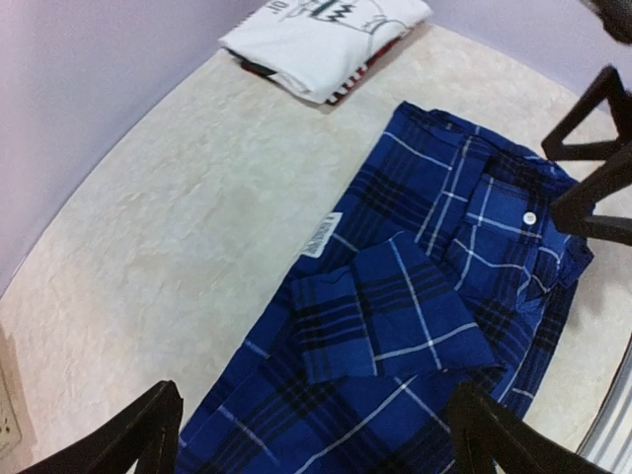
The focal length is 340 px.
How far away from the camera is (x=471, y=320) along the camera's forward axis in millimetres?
243

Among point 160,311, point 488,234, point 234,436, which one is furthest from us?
point 160,311

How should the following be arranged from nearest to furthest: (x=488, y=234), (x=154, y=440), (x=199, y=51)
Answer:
(x=154, y=440) < (x=488, y=234) < (x=199, y=51)

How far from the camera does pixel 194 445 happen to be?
0.707ft

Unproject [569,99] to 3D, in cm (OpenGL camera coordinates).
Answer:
(36.7, 19.1, -36.1)

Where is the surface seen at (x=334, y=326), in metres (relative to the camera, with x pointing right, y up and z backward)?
(0.017, -0.077, -0.267)

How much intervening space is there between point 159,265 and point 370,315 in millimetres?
240

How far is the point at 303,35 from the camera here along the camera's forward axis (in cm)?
38.0

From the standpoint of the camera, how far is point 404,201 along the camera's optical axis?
323 millimetres

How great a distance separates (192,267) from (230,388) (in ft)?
0.45

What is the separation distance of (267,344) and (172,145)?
30.2 centimetres

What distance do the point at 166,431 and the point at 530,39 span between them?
593mm

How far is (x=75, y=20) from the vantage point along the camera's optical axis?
0.30m

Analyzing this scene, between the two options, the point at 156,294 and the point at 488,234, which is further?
the point at 156,294

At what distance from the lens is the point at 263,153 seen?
390 millimetres

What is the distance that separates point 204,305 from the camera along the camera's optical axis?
1.070ft

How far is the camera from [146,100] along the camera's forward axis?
46.6 centimetres

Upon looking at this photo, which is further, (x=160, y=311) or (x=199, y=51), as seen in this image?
(x=199, y=51)

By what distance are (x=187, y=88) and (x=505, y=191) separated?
18.32 inches

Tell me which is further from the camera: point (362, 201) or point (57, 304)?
point (57, 304)

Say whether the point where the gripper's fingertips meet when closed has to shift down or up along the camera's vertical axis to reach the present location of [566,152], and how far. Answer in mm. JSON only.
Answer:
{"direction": "up", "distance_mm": 106}

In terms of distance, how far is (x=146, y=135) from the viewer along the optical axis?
44.3 cm

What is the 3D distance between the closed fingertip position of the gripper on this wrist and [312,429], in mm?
192

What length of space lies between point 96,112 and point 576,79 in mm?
725

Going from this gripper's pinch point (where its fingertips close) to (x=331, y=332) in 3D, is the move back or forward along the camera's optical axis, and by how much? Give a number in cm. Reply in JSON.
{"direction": "forward", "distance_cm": 17.2}

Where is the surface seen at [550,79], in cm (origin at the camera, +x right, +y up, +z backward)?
(35.2, 22.7, -37.9)

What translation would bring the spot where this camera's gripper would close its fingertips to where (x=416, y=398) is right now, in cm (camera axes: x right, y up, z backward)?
(8.2, -8.1, -14.6)
